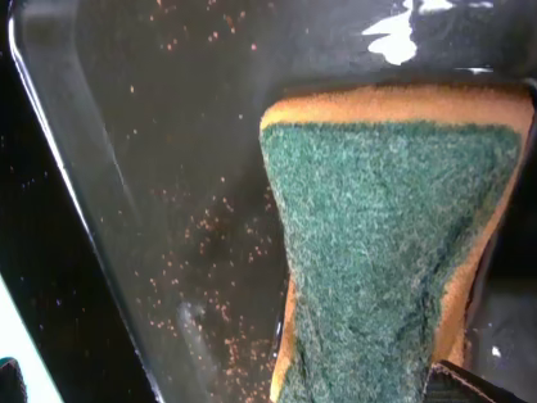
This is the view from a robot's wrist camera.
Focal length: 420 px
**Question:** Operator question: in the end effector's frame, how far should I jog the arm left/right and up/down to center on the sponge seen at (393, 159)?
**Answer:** right by 33 mm and up by 50 mm

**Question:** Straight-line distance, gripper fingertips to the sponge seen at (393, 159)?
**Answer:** 60 mm

